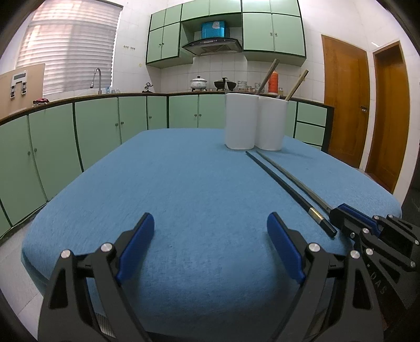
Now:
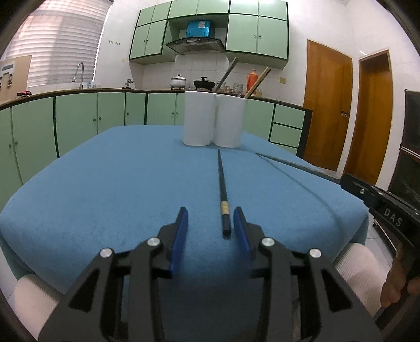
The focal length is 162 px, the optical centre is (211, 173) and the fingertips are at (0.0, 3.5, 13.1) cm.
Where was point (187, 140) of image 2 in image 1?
[229, 144]
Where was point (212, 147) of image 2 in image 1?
[255, 151]
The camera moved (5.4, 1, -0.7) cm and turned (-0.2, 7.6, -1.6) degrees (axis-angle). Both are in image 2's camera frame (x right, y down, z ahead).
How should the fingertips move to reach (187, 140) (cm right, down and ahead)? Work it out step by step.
In image 1: (229, 144)
Lens distortion: too large to triangulate
Estimated depth ≈ 36.5 cm
Right of the camera ≈ -5.6 cm
Down from the camera ≈ -7.6 cm
Offset = (right, down, depth) - fingertips = (-5.6, -7.6, 36.5) - (0.0, 3.5, 13.1) = (-5.6, -11.1, 23.4) cm
Between the fingers? no
